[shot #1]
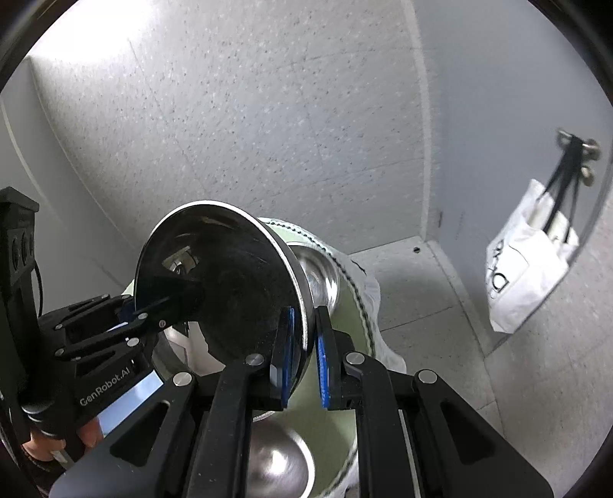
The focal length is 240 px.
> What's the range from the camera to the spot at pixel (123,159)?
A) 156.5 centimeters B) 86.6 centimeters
B)
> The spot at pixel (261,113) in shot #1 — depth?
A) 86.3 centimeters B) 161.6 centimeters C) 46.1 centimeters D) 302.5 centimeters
A)
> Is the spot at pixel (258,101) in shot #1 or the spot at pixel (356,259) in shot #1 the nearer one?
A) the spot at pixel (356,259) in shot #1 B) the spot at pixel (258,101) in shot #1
B)
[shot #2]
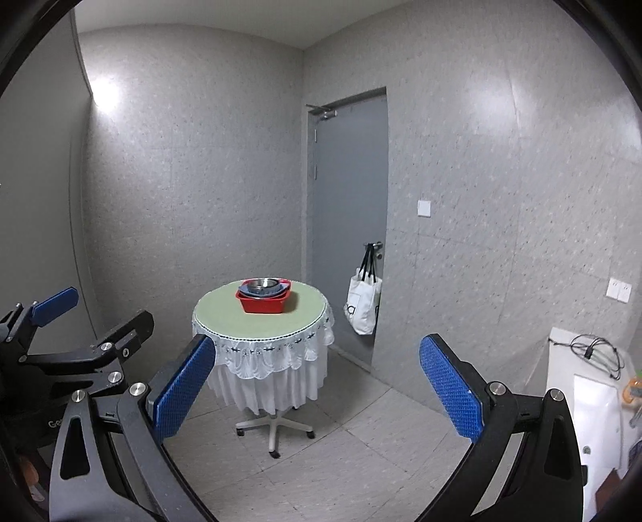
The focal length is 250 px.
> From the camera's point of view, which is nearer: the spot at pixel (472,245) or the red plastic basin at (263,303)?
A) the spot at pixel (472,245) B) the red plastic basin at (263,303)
B)
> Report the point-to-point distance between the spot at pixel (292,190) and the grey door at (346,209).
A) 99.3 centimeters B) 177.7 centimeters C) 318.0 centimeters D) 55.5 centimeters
D)
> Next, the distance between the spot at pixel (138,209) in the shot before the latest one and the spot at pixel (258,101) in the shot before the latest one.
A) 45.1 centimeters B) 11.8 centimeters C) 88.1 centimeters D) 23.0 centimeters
C)
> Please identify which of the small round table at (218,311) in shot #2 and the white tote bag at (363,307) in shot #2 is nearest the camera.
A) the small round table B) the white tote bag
A)
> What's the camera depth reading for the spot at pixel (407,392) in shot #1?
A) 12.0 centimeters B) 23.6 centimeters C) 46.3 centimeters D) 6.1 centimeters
D)
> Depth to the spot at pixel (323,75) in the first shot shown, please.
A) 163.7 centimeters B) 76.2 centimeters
B)
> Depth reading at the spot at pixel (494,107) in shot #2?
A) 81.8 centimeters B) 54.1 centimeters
A)
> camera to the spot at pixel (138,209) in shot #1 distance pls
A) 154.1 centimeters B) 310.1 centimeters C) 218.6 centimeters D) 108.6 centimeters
D)
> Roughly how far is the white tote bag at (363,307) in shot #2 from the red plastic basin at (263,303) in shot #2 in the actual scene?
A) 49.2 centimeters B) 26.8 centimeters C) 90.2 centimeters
C)
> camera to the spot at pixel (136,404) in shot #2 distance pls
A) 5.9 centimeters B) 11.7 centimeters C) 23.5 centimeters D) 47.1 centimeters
A)
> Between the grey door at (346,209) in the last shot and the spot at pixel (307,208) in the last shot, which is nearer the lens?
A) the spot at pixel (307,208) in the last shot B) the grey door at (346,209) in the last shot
B)
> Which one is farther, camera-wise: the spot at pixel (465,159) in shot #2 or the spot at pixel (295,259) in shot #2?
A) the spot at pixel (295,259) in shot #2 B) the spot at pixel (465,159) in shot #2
A)
